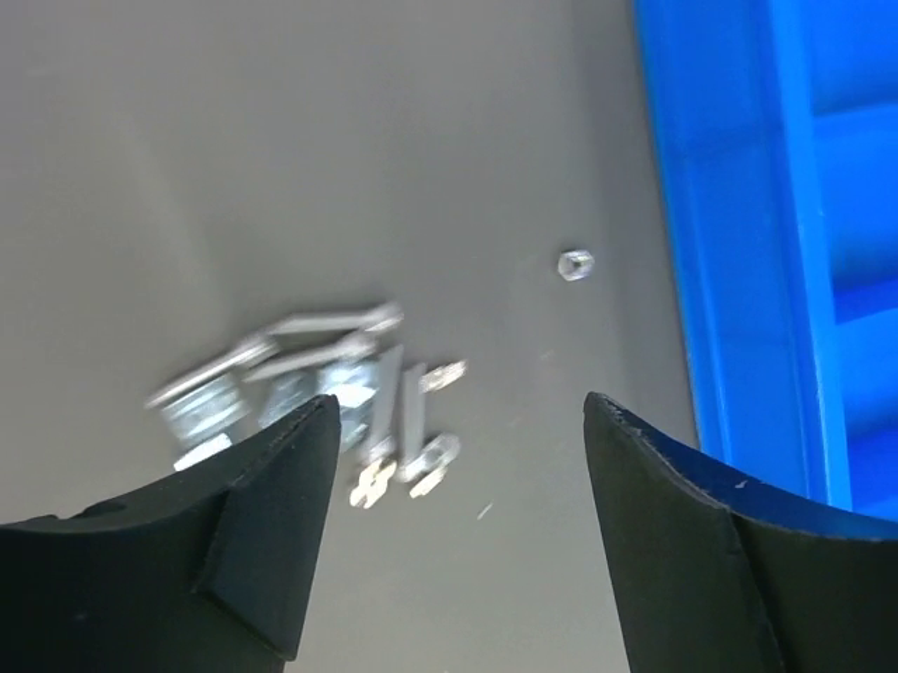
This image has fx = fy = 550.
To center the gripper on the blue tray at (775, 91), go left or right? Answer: right
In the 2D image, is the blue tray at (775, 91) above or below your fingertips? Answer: above
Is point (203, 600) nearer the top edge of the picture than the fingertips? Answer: no
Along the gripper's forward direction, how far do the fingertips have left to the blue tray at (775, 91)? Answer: 97 millimetres
